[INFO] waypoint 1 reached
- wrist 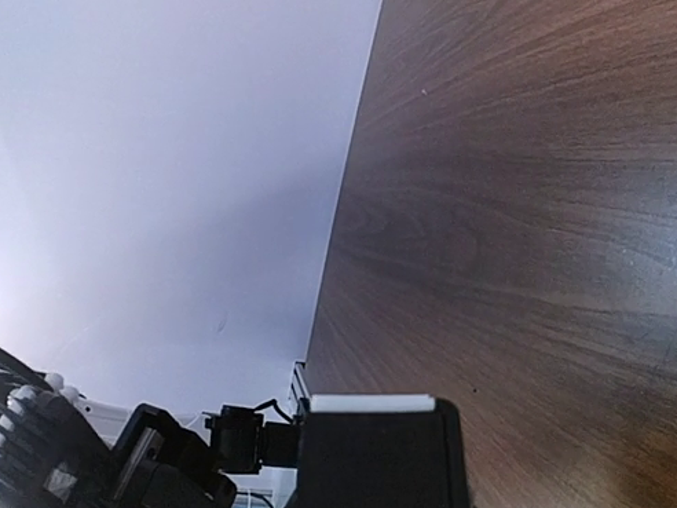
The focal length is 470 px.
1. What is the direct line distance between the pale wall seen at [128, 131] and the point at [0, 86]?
around 26.9 centimetres
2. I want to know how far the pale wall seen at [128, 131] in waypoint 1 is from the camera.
around 68.9 centimetres
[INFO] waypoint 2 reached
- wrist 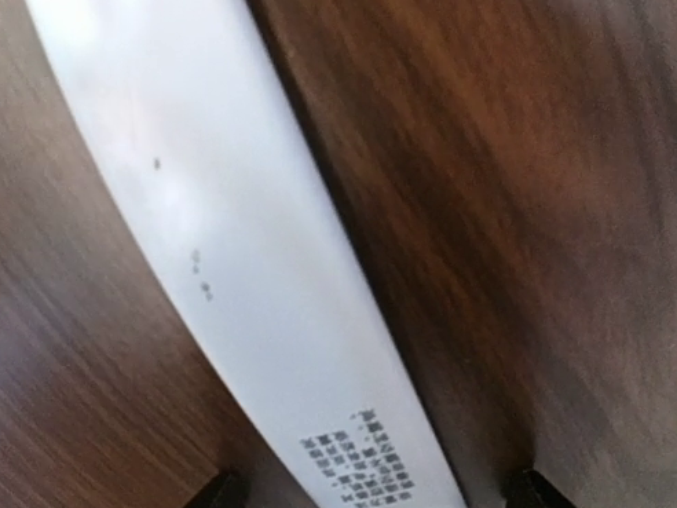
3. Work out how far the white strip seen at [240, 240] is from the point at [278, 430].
around 3.6 centimetres
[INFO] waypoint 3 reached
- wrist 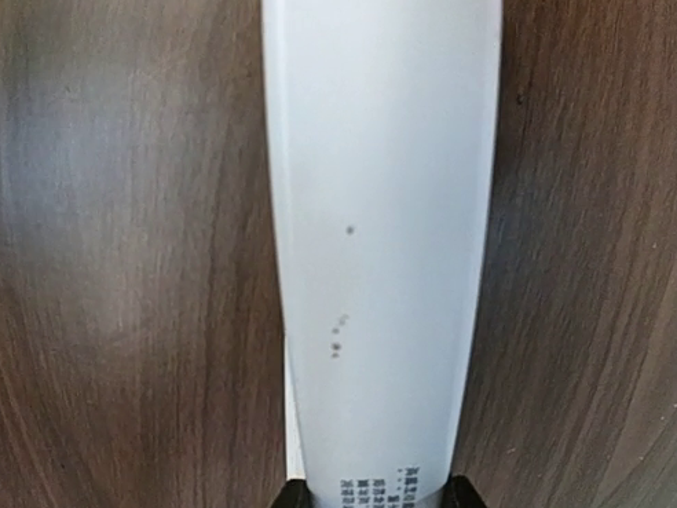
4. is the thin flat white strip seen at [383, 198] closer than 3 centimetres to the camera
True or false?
false
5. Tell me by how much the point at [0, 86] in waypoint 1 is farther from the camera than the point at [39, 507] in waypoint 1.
around 52.8 centimetres
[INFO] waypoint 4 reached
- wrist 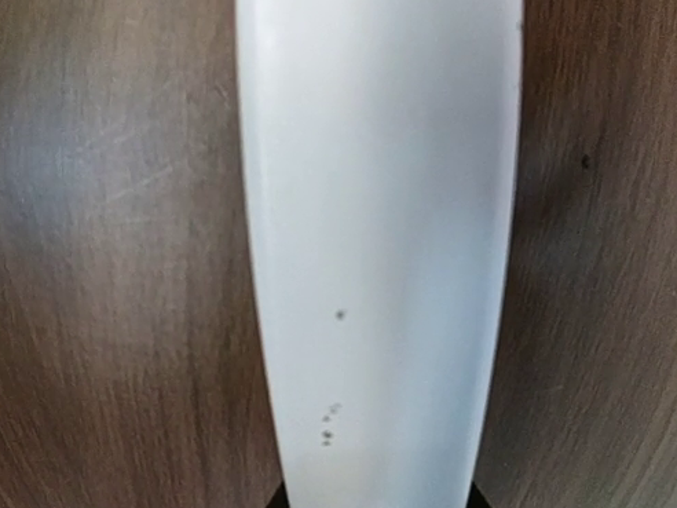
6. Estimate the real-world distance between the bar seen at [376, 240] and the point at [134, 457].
around 8.2 centimetres
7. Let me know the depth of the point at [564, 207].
around 7.4 centimetres
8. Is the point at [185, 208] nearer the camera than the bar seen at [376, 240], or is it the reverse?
the bar seen at [376, 240]
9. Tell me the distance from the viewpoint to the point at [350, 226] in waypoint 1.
around 62.3 centimetres
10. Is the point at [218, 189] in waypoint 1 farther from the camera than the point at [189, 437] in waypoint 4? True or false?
true
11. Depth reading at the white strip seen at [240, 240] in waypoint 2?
around 6.4 centimetres
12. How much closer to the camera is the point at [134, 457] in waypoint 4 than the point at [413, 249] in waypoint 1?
30.7 centimetres
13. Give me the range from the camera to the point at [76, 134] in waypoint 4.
around 6.7 centimetres
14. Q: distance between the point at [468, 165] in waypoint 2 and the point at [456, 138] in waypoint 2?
around 0.4 centimetres
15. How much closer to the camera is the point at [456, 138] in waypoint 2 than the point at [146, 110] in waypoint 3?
3.8 centimetres
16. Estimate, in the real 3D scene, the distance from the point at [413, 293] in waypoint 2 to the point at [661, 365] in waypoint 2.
around 5.4 centimetres
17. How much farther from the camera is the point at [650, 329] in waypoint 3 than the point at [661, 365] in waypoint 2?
5.2 centimetres
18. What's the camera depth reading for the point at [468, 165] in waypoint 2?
around 6.0 centimetres
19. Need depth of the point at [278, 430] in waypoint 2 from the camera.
around 7.9 centimetres
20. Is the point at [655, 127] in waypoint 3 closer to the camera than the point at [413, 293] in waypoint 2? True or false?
false
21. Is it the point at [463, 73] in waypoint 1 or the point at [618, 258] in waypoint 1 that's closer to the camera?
the point at [618, 258] in waypoint 1
